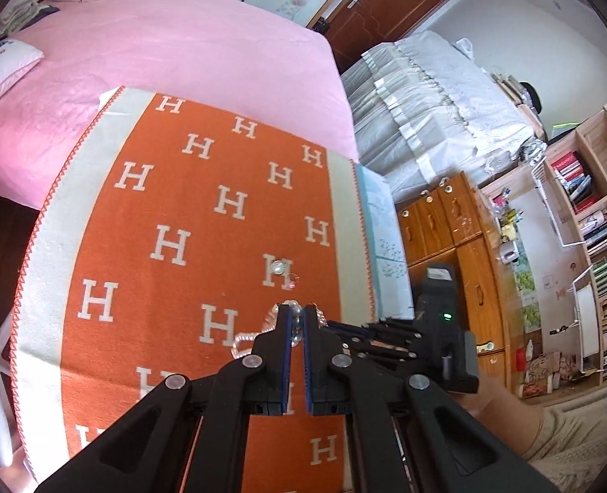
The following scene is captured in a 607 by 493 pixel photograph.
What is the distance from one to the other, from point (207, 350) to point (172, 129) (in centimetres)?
34.4

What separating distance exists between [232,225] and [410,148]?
127.9 centimetres

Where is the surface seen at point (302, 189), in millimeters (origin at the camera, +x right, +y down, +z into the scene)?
(-2, -102, 444)

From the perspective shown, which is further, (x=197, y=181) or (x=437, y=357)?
(x=197, y=181)

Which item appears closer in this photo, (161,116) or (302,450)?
(302,450)

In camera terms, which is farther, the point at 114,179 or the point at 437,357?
the point at 114,179

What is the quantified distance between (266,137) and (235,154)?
9.0cm

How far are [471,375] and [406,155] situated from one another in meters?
1.386

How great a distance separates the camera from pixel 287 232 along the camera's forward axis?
0.389 metres

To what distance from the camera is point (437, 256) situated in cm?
112.8

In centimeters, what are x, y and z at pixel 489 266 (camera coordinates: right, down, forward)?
(79.8, 8.6, 85.8)

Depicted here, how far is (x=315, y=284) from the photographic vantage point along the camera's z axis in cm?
38.1

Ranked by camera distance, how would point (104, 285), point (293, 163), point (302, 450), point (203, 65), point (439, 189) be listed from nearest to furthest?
point (104, 285) < point (302, 450) < point (293, 163) < point (203, 65) < point (439, 189)

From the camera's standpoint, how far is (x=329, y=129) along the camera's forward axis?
829 mm

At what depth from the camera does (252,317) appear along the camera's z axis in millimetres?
308

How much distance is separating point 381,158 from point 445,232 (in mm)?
645

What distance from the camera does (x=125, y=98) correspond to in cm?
30.8

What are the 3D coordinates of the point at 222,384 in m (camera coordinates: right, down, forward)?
(-0.025, 0.043, 0.066)

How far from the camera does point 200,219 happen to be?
0.318 m

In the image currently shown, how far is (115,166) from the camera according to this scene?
0.268 metres

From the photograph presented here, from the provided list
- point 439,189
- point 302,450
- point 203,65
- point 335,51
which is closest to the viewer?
point 302,450

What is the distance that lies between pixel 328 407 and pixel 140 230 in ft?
0.980

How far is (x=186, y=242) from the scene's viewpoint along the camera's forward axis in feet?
0.972
